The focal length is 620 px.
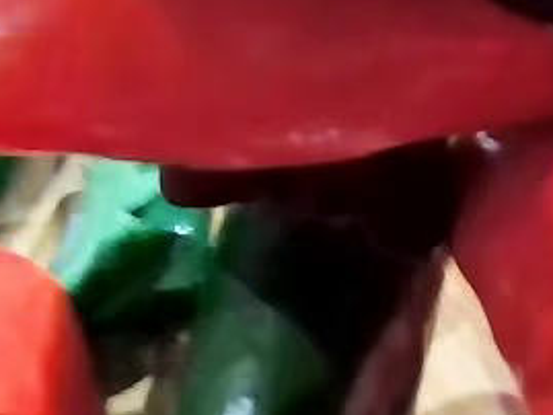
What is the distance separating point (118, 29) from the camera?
0.060 m

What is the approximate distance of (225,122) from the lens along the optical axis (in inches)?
2.52

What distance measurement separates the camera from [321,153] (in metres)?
0.068

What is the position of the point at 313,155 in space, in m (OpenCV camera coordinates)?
(0.004, -0.006, 0.068)

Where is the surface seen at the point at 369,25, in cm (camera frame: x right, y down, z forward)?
(0.9, -1.8, 6.1)

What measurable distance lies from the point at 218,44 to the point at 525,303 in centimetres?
4.7

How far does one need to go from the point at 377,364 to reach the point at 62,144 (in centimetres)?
6.4

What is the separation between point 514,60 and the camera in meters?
0.064

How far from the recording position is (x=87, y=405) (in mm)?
93

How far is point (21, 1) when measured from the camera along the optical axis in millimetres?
59

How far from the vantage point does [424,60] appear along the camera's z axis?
6.3cm

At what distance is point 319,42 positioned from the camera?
6.1 centimetres

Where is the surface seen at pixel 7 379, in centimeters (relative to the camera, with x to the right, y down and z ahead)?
(-3.7, 2.3, 8.5)

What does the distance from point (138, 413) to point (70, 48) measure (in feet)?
0.307

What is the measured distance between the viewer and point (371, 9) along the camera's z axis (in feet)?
0.199

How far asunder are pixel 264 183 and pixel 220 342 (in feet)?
0.089
